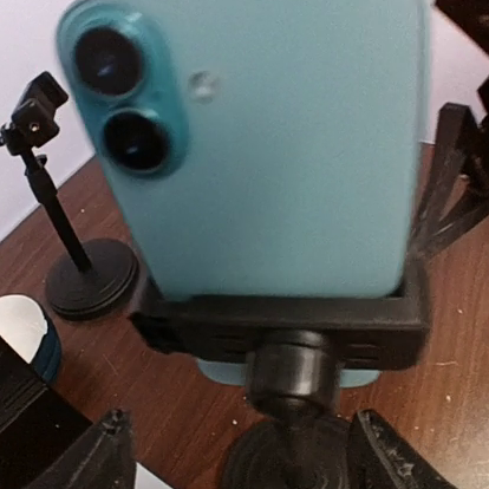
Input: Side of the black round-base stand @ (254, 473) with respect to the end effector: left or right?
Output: right
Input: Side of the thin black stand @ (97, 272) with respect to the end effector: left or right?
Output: left
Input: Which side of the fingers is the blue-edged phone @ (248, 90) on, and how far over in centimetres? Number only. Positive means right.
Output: +0.1
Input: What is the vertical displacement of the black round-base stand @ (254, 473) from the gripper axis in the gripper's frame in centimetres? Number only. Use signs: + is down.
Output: +17.3
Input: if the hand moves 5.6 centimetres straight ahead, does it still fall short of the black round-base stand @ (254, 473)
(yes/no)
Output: Yes.
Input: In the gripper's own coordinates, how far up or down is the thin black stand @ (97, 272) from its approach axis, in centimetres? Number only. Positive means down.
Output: +12.7
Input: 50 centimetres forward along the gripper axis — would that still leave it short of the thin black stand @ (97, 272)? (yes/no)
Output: No.
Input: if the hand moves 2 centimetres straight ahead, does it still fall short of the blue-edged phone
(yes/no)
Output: No.
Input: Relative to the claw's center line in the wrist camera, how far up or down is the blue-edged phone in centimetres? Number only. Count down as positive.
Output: -8.0
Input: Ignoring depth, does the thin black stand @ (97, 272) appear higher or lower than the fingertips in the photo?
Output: Higher.
